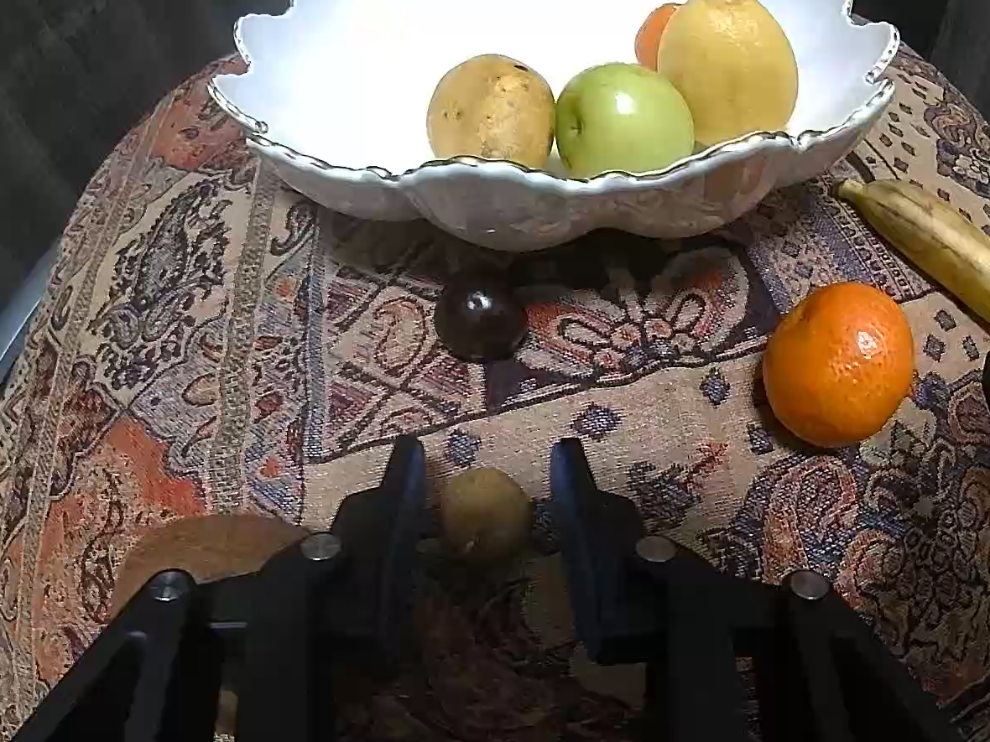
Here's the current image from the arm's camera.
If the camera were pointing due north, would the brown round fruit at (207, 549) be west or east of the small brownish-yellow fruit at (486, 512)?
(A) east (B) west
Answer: B
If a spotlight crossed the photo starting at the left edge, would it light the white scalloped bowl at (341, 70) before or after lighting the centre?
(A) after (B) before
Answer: B
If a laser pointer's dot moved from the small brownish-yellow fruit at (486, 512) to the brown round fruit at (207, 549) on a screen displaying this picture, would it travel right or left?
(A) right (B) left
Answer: B
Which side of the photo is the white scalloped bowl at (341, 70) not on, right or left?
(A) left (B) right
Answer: B
